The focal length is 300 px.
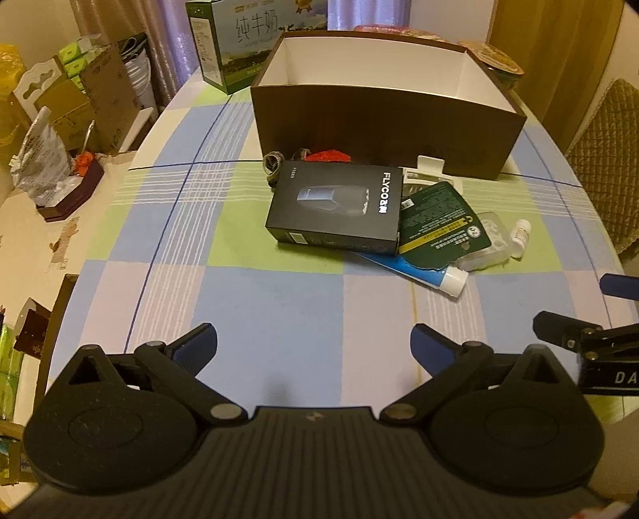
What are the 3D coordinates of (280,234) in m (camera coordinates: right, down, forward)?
(-0.033, -0.020, 0.293)

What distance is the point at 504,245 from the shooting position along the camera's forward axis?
0.281m

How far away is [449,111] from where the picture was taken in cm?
28.9

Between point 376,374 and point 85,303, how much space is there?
1.118 feet

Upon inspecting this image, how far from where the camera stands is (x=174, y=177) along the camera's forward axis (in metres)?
0.390

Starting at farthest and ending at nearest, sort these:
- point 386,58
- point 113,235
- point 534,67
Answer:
point 534,67 > point 386,58 > point 113,235

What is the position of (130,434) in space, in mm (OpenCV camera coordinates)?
(-38, 38, 45)

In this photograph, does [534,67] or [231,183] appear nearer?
[231,183]

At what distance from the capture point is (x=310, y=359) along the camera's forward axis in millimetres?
253

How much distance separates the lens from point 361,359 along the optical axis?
25.2cm

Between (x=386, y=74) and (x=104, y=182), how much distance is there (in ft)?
2.991

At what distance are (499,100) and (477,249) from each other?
232 mm

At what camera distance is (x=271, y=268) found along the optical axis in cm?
30.4

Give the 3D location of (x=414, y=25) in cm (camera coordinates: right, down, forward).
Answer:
(32.7, -74.6, 71.8)

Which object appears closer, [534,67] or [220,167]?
[220,167]

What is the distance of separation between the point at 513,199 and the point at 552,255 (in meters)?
0.099

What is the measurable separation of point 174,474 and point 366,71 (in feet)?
1.962

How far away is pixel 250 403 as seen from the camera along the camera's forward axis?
0.767ft

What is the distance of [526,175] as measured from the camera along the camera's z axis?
0.377 m

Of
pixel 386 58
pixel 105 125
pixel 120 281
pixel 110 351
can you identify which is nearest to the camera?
pixel 110 351

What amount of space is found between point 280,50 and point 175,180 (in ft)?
0.890

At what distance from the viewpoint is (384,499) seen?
0.036 meters
